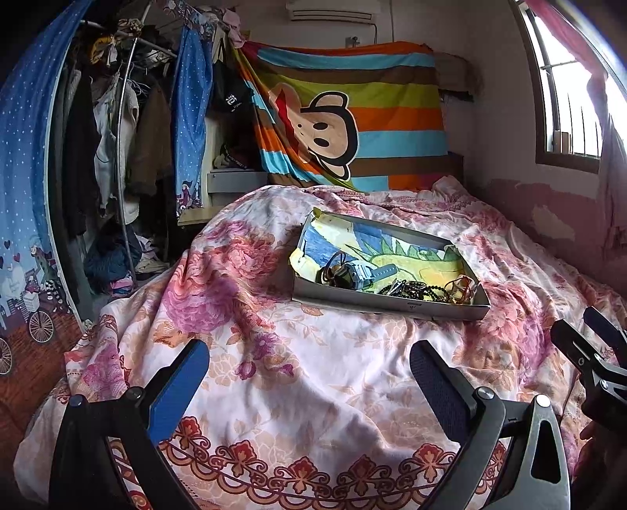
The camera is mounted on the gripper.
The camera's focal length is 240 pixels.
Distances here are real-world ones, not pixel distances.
est. distance point (455, 117) to point (312, 364) = 224cm
point (312, 364) depth value = 25cm
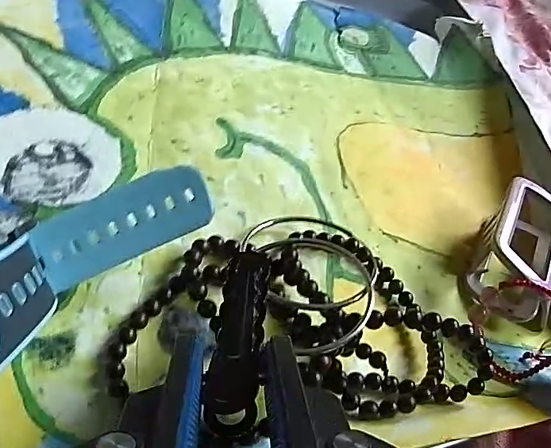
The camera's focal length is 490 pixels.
est. distance point (267, 381) to point (175, 83) = 13cm
point (525, 255) depth value = 18cm
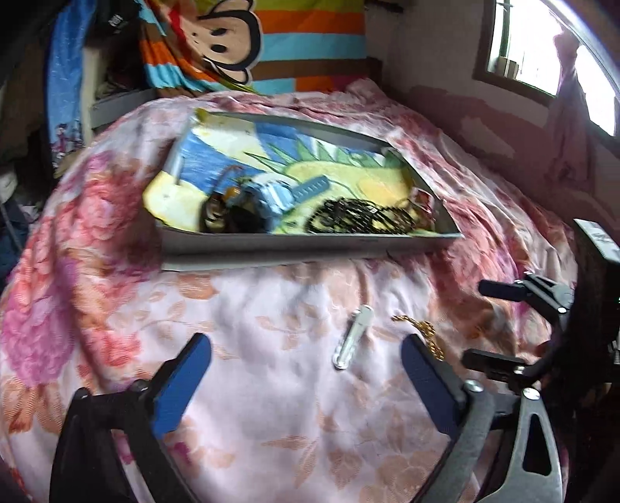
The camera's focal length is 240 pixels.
est. distance point (457, 251) to point (164, 402) = 34cm
point (304, 87) depth value = 122cm
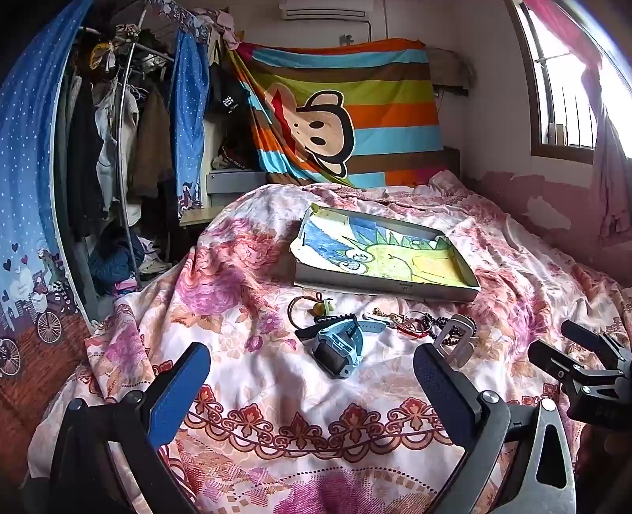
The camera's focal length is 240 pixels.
est. distance point (467, 157) to point (295, 466) = 227cm
point (494, 215) depth value = 109cm
